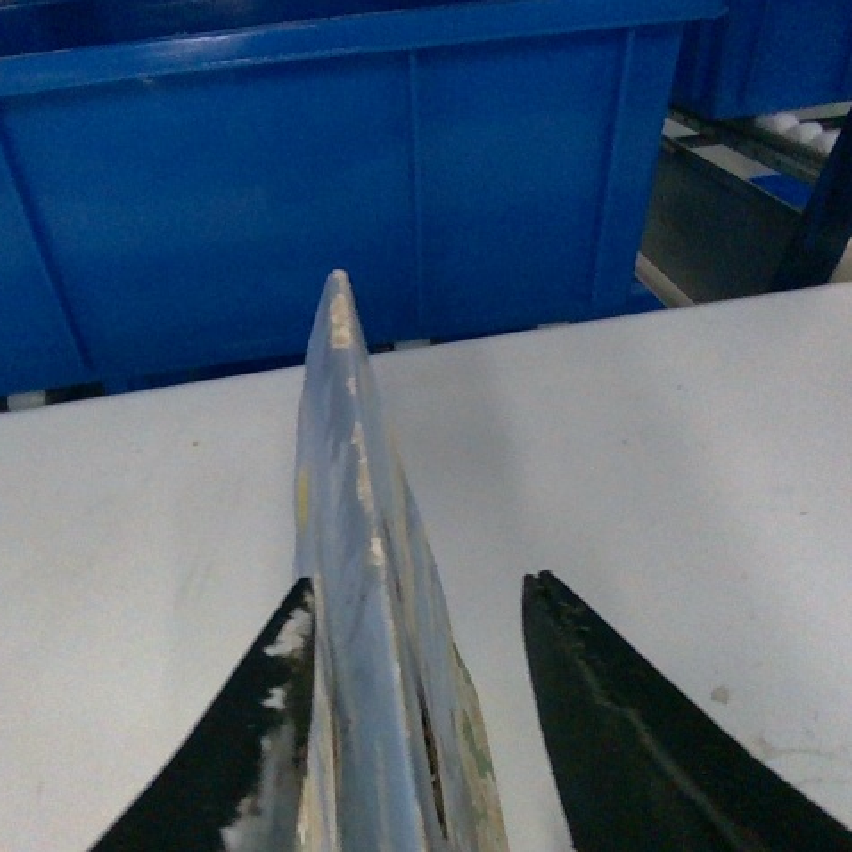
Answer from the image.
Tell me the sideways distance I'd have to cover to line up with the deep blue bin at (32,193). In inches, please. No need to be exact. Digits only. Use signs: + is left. 6
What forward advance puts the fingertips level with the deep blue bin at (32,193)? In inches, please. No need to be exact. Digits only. 10
